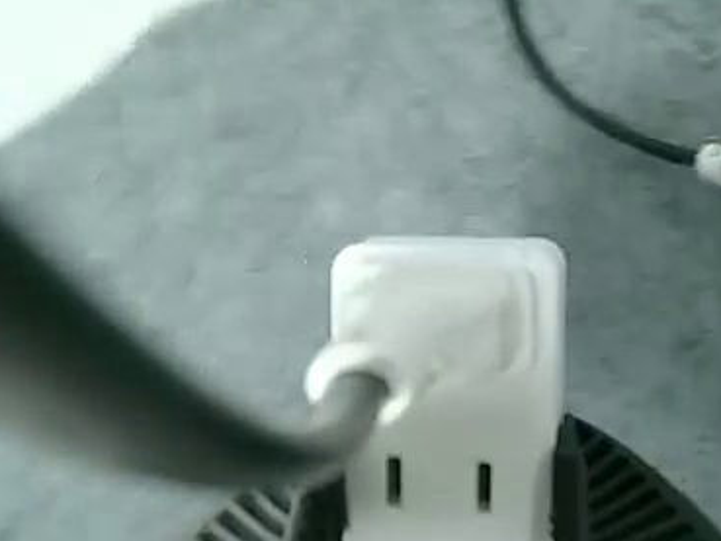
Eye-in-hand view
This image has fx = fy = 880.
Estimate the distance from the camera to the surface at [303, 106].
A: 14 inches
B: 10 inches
B

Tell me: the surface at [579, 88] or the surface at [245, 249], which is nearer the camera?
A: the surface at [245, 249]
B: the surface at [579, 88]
B

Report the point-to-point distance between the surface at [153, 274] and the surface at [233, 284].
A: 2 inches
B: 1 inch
B

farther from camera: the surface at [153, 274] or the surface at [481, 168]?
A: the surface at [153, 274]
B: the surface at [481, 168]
A

